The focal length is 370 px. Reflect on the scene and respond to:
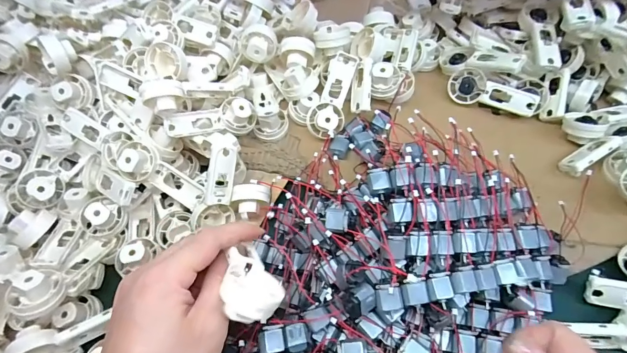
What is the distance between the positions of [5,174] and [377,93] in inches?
16.08

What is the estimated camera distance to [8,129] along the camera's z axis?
384mm

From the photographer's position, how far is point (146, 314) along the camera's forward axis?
0.692 feet

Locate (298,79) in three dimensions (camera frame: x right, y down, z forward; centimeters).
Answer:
(-1.6, -10.3, 39.1)

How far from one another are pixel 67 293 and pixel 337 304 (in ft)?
0.752

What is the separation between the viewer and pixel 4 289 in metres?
0.297

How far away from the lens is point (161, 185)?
1.187 feet

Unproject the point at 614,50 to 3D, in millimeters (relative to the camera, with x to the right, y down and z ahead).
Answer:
(313, -131, 382)

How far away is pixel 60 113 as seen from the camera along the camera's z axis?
1.307 feet

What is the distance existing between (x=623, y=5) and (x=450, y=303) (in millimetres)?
386

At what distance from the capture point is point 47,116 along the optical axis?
0.396 meters

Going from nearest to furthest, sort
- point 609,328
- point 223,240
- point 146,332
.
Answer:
point 146,332 < point 223,240 < point 609,328

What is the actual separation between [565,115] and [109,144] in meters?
0.478

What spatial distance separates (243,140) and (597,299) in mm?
370

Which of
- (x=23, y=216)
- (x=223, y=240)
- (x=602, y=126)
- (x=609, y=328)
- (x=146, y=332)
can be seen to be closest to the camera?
(x=146, y=332)

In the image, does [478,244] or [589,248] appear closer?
[478,244]

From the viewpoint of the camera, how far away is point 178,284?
0.739ft

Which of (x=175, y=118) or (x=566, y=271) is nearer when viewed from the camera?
(x=566, y=271)

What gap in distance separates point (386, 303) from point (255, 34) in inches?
11.81

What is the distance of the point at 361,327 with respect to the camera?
0.281m

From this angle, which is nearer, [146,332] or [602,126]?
[146,332]

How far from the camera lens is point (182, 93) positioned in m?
0.353

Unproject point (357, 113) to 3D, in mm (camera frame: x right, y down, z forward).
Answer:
(47, -68, 398)
